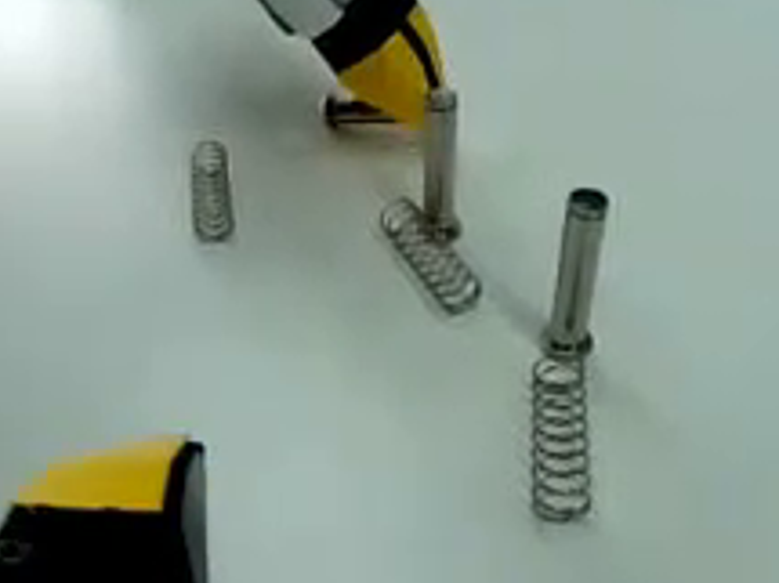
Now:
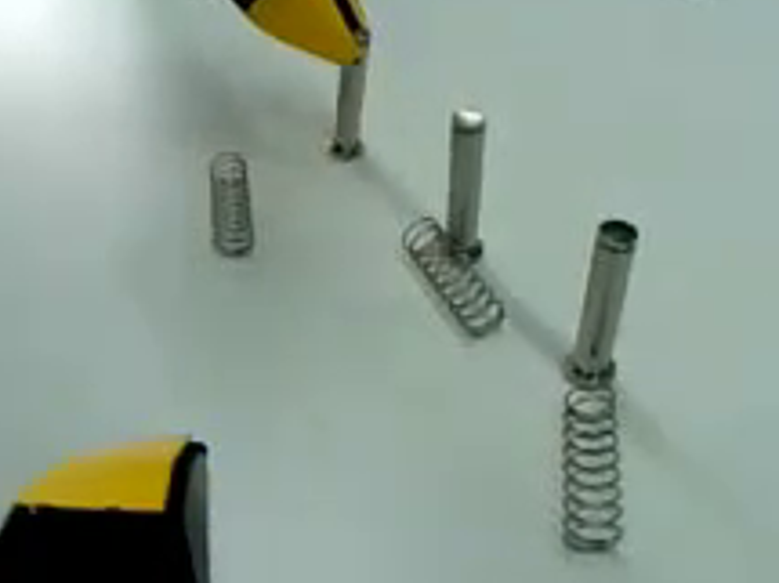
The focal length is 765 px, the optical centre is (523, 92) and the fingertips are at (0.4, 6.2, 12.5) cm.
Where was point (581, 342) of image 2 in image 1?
[556, 314]
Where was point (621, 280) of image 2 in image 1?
[593, 249]
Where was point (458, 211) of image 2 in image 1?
[434, 191]
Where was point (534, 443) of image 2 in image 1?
[507, 416]
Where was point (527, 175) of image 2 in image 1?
[507, 157]
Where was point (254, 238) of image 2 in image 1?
[233, 223]
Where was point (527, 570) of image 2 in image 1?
[505, 548]
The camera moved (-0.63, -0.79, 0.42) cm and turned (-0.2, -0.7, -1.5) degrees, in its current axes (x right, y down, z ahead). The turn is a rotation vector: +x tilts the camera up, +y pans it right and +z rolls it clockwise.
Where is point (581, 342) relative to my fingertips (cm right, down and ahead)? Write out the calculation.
Same point in image 1: (556, 314)
Lens distortion: too large to triangulate
Estimated depth ≈ 22.2 cm
Right of the camera ≈ 1.8 cm
Down from the camera ≈ 7.6 cm
From the fingertips = (right, down, depth) - fingertips = (1.8, 7.6, 22.2) - (0.4, 6.2, 12.5) = (1.4, 1.4, 9.7) cm
Between the fingers? no
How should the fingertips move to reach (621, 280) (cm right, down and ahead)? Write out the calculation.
Same point in image 1: (593, 249)
Lens distortion: small
Without the rotation = (593, 249) rotated by (0.2, 0.7, 1.5) degrees = (598, 248)
Disparity in y = 248 - 280 = -32 px
Pixels from centre = 248 - 92 = 156 px
Depth = (focal length × move down - pixels from centre × move ahead) / disparity = (765 × (-0.79) - 156 × 0.42) / (-32) = (-604.35 - 65.52) / (-32) = -669.87 / (-32) = 20.9 cm
Right of the camera ≈ 2.7 cm
Down from the camera ≈ 5.3 cm
From the fingertips = (right, down, depth) - fingertips = (2.7, 5.3, 20.9) - (0.4, 6.2, 12.5) = (2.3, -0.9, 8.4) cm
Between the fingers? no
